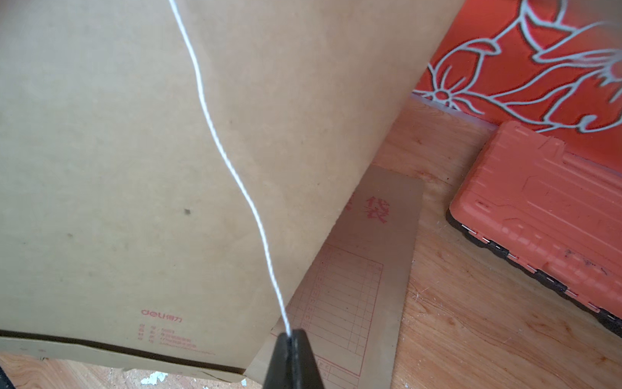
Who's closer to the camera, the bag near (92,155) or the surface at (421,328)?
The bag near (92,155)
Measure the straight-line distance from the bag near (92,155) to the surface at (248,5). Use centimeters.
About 8.1 centimeters
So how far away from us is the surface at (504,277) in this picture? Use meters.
About 0.376 meters
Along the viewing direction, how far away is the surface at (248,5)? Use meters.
About 0.082 meters
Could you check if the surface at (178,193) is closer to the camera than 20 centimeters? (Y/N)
Y
